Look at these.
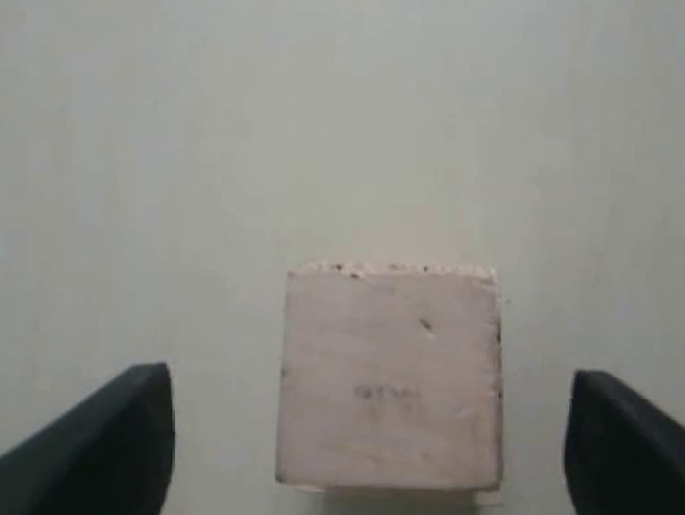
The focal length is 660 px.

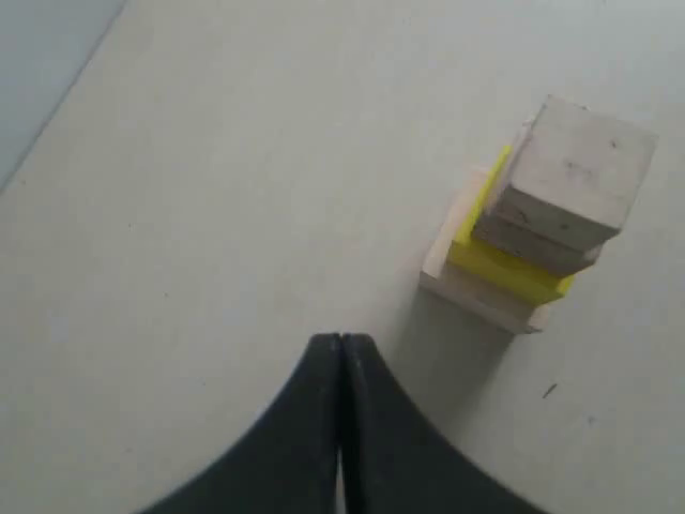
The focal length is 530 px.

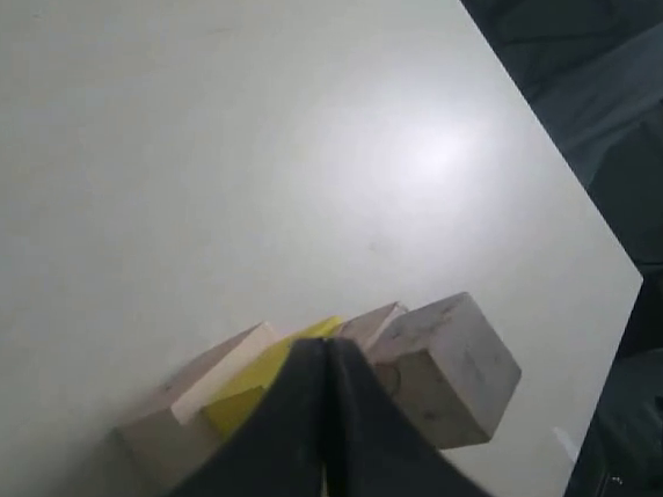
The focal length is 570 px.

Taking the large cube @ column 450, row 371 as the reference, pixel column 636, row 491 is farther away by 36 cm.
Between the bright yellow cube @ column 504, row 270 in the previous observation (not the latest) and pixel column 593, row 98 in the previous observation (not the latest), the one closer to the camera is the bright yellow cube @ column 504, row 270 in the previous observation (not the latest).
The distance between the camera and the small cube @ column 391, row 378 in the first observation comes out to 12 cm.
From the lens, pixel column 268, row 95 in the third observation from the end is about 38 cm away.
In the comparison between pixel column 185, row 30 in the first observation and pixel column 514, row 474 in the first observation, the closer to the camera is pixel column 514, row 474 in the first observation.
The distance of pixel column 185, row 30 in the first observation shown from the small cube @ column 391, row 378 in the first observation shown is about 33 cm.
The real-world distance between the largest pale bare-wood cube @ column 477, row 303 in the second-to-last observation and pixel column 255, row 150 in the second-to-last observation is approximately 22 cm.
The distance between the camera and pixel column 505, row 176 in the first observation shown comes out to 36 cm.
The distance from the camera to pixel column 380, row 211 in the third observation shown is 56 cm.
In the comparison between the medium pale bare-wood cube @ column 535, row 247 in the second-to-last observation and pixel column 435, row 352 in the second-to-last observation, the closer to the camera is the medium pale bare-wood cube @ column 535, row 247 in the second-to-last observation.
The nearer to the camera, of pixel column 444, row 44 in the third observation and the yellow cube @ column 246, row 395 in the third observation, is the yellow cube @ column 246, row 395 in the third observation.
